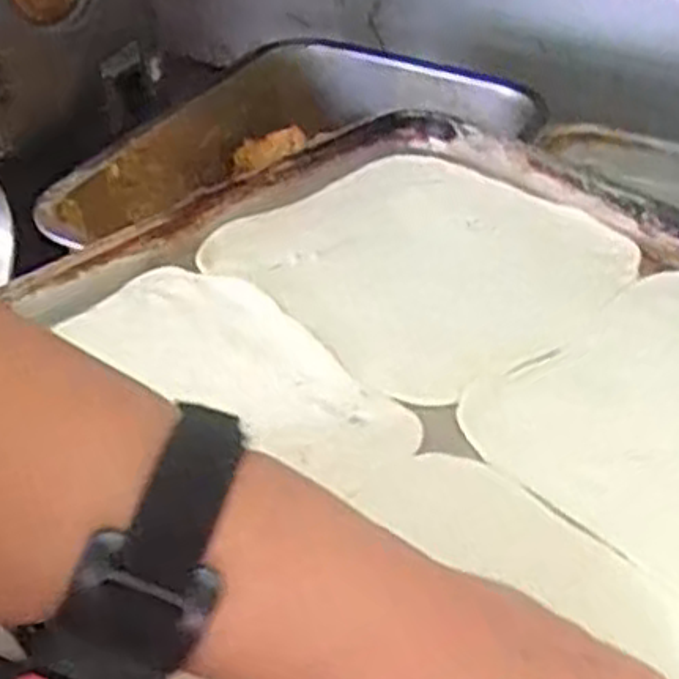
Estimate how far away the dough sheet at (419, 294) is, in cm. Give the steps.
Endpoints: (197, 256), (637, 272)
True span ≈ 24.4 cm
Span in pixels = √((637 − 197)² + (272 − 256)²) = 440 px
Focal length ≈ 1000 px
Distance from the camera = focal length × true span ÷ span in pixels = 1000 × 24.4 ÷ 440 = 55.5 cm
